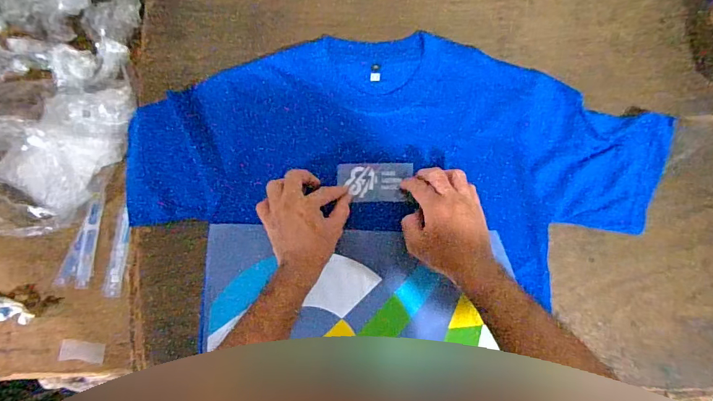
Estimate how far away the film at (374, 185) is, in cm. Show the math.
Edge pixels: (337, 176), (412, 175)
True size ≈ 10.3 cm
Size in the image = √((412 - 337)² + (176 - 175)²) = 75 px
Focal length ≈ 430 px
Depth = focal length · true size / size in the image = 430 · 10.3 / 75 = 59.1 cm
